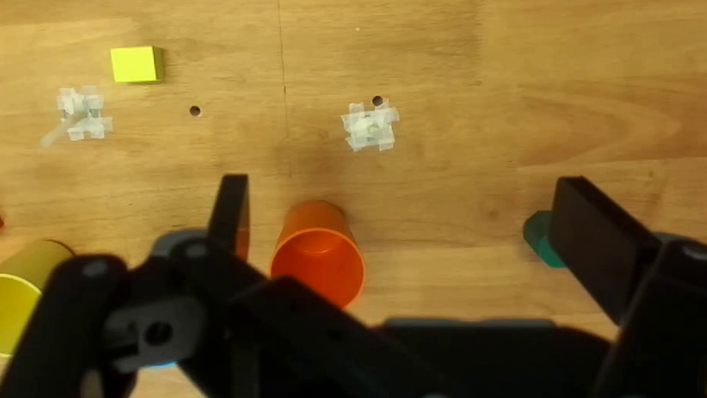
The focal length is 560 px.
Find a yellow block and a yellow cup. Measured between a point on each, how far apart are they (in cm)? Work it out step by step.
Yellow block: at (138, 61), depth ≈ 46.0 cm
Yellow cup: at (1, 296), depth ≈ 50.6 cm
Offset in the image plane ≈ 24.6 cm
Depth offset = 50.6 - 46.0 = 4.6 cm
Total distance = √(offset in the image plane² + depth offset²) = √(24.6² + 4.6²) = 25.0 cm
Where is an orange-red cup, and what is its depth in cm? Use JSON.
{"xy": [316, 255], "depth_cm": 52.7}
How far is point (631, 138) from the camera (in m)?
0.49
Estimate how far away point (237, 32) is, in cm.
47.9
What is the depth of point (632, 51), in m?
0.47
